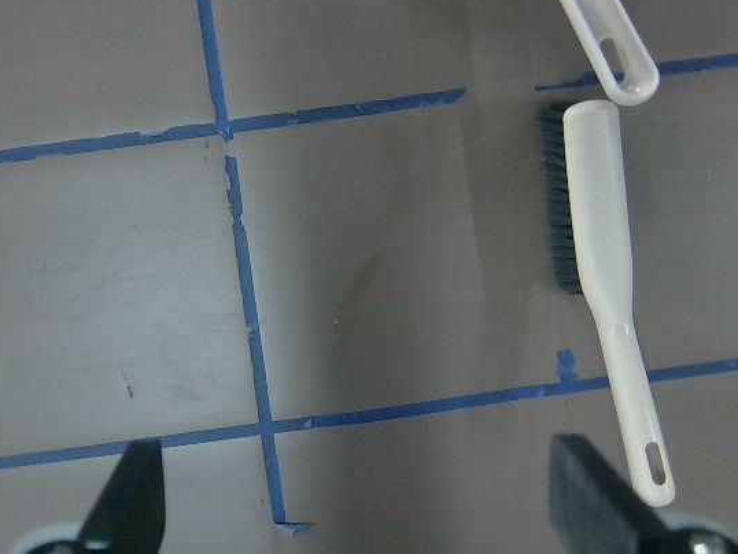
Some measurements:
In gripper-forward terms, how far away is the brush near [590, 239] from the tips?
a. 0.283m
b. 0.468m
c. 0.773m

a. 0.283m

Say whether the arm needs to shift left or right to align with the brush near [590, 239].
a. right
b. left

a. right

